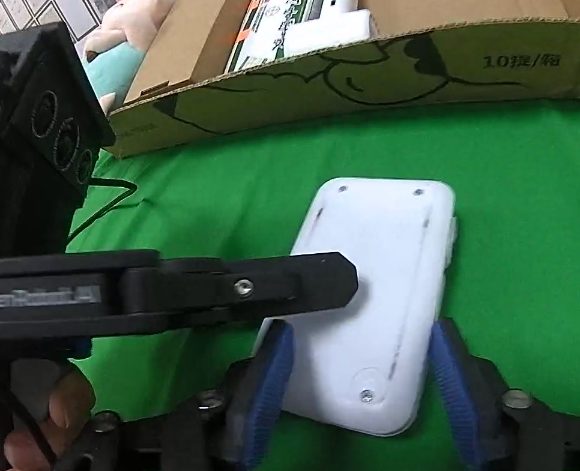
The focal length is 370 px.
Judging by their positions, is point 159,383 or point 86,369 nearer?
point 159,383

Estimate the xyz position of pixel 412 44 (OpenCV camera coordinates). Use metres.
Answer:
(0.061, -0.102, 0.169)

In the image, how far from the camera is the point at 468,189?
6.79 inches

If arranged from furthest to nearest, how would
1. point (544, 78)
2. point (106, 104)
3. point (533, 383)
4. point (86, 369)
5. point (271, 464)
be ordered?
point (106, 104)
point (86, 369)
point (544, 78)
point (271, 464)
point (533, 383)

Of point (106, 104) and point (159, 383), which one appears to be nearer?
point (159, 383)

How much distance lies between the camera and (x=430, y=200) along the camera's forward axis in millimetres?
145

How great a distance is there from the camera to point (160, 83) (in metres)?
0.254

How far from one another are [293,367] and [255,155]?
17.6 centimetres

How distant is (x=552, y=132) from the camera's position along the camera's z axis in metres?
0.168

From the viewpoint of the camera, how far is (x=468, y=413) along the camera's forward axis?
0.233ft

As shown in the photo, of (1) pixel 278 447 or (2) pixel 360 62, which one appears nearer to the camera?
(1) pixel 278 447

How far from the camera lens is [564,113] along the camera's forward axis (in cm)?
17.2

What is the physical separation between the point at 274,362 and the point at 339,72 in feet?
0.564

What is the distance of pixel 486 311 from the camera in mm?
134

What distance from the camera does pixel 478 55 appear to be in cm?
16.6

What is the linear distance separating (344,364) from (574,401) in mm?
88

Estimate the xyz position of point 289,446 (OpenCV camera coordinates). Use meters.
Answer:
(-0.004, 0.087, 0.137)

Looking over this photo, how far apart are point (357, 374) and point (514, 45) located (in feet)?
0.585

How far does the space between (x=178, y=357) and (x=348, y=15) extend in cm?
22.8

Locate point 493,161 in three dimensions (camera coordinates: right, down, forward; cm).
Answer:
(10.8, -4.1, 17.5)

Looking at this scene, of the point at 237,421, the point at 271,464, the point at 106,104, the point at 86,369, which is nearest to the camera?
the point at 237,421

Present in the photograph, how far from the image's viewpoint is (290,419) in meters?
0.144

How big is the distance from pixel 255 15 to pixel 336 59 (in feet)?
0.441
